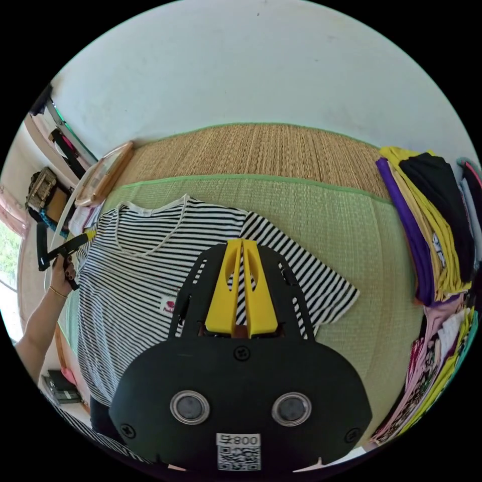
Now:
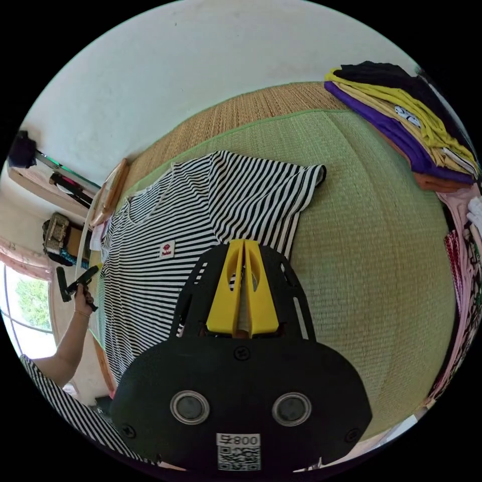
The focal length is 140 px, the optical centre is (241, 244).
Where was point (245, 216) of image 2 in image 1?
hidden
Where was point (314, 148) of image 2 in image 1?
[352, 250]
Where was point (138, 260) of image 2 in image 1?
[129, 294]
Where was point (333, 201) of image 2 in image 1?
[349, 315]
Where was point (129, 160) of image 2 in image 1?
[136, 144]
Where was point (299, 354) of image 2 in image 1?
on the gripper
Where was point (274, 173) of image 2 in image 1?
[311, 270]
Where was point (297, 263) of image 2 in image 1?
hidden
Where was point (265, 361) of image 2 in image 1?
on the gripper
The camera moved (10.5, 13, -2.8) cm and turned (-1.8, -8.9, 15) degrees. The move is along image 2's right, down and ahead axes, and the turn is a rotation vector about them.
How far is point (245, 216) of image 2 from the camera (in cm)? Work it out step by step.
Match in image 1: hidden, so can't triangulate
Depth ~ 23.7 cm
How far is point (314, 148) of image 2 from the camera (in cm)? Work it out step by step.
Match in image 1: (352, 250)
Lens distortion: too large to triangulate
Depth ~ 21.8 cm
